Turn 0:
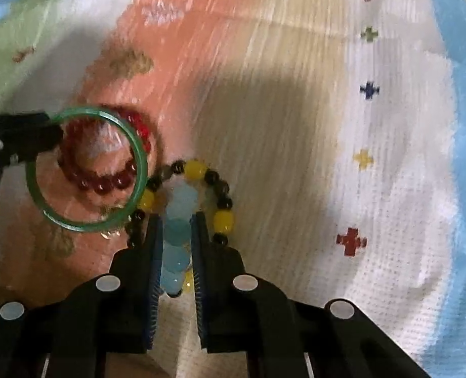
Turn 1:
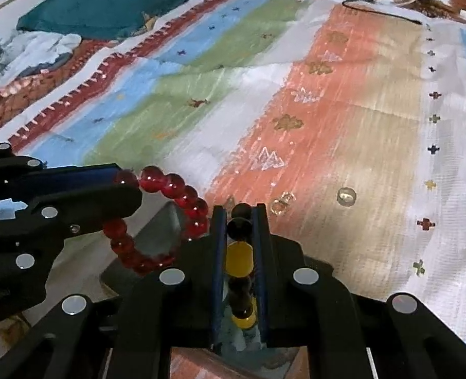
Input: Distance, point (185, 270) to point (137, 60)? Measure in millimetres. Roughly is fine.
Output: 557
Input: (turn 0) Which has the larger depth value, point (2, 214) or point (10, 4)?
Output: point (10, 4)
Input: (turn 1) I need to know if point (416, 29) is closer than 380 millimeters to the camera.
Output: no
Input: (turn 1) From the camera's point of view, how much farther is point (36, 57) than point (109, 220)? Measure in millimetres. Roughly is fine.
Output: 447
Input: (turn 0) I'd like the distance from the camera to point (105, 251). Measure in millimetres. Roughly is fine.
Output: 186
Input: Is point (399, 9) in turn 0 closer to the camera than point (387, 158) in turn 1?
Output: yes
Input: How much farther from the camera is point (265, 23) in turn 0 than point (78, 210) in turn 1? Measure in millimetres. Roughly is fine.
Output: 117
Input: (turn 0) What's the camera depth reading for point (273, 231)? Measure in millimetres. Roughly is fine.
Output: 189
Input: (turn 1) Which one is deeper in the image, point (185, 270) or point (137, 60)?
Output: point (137, 60)
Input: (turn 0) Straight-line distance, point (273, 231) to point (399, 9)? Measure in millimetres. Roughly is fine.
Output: 239
